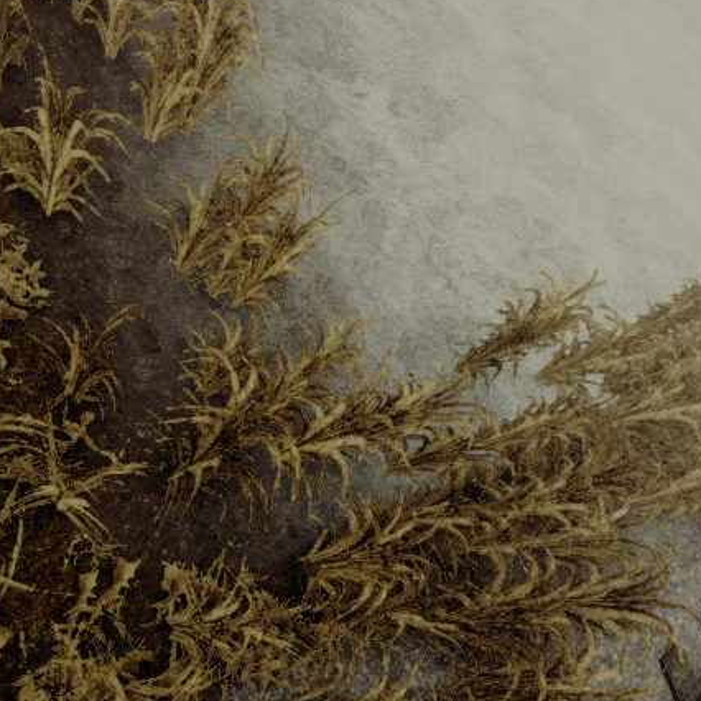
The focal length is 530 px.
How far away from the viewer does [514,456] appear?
654 centimetres

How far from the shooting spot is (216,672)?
413 cm

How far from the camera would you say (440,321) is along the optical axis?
689cm

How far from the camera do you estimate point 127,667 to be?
390cm

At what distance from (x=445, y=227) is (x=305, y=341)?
347 cm

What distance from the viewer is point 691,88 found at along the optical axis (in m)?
16.4

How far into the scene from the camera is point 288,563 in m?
4.82

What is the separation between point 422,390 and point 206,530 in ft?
7.14

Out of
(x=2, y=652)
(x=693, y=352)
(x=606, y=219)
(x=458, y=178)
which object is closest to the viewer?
(x=2, y=652)

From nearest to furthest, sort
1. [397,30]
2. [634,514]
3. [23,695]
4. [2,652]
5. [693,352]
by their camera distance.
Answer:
[23,695] < [2,652] < [634,514] < [693,352] < [397,30]

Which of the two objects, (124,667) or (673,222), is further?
(673,222)

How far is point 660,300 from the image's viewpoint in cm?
1017

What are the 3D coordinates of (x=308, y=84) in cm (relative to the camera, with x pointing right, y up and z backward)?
(-58, 374, -715)

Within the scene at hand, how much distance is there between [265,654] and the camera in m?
4.18

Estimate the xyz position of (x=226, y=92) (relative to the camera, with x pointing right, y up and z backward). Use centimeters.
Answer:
(-153, 320, -633)

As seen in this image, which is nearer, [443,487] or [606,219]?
[443,487]

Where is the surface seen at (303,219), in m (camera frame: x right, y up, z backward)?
(-0.56, 1.60, -6.29)

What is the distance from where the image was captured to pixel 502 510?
5202 millimetres

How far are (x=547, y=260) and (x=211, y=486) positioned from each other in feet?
21.5

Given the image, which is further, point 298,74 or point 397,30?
point 397,30

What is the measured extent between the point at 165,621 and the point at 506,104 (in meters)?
9.87

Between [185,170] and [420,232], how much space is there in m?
3.26

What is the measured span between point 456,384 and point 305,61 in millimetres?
5561
